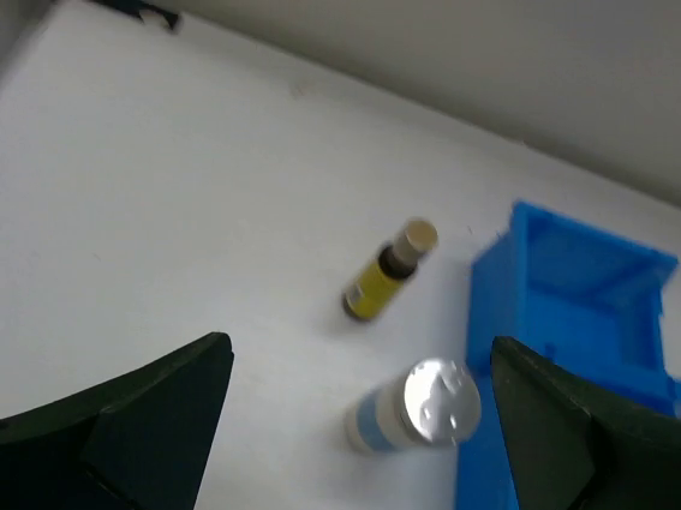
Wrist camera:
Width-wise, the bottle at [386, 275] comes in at 3 cm.
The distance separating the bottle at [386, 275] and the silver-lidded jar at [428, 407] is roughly 13 cm.
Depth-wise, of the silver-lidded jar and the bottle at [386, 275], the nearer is the silver-lidded jar.
